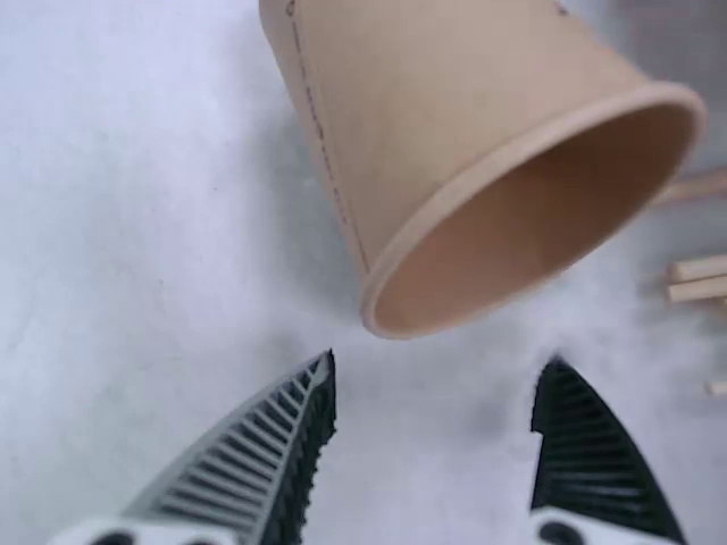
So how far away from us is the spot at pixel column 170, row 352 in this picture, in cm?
about 16.3 cm
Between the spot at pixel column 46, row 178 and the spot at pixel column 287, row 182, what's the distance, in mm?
about 81 mm
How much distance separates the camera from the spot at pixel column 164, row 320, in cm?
about 16.4 cm
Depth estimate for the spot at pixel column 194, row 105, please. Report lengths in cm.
about 16.6 cm
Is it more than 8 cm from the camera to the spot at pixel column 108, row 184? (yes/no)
yes
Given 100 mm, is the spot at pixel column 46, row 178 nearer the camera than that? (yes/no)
no
